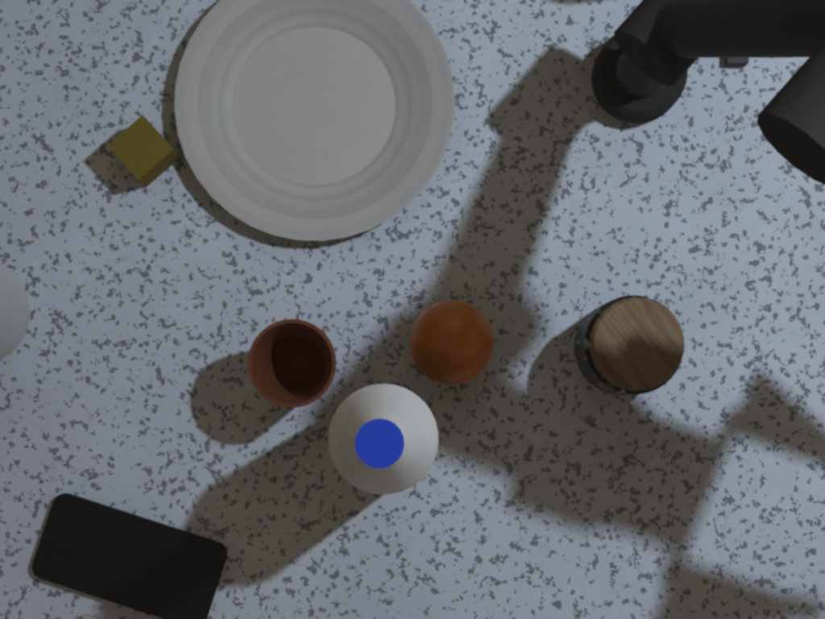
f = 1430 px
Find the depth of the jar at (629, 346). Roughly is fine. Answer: ~108 cm
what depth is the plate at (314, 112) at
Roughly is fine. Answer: ~119 cm
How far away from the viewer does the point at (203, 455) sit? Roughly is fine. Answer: ~117 cm
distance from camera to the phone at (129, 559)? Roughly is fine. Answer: ~116 cm
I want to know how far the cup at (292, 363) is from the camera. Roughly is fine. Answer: ~117 cm
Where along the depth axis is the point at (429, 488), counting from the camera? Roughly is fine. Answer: ~117 cm
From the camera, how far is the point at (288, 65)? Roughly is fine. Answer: ~119 cm
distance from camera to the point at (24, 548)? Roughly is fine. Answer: ~117 cm
